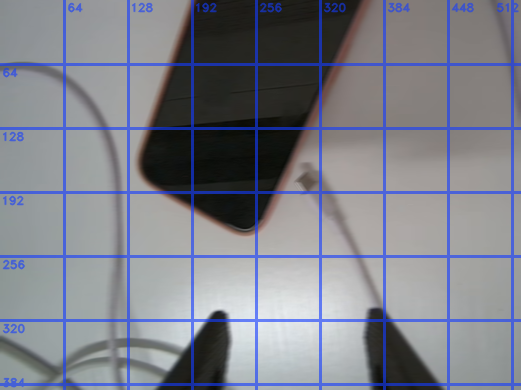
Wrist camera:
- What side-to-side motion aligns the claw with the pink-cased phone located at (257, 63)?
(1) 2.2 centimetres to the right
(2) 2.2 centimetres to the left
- 2
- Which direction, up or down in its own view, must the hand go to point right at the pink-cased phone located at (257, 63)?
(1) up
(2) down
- 1
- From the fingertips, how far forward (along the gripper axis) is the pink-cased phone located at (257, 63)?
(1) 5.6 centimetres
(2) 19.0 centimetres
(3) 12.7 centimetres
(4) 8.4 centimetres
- 4
